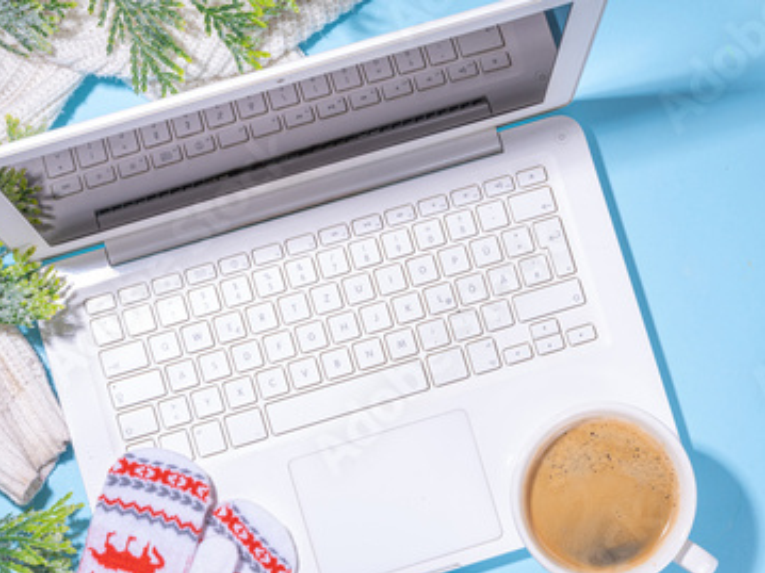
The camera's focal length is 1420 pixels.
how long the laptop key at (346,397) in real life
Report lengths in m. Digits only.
0.091

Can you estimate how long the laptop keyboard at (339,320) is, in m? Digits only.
0.269

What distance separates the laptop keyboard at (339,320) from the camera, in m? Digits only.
0.797

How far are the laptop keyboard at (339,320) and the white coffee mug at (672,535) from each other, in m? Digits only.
0.219

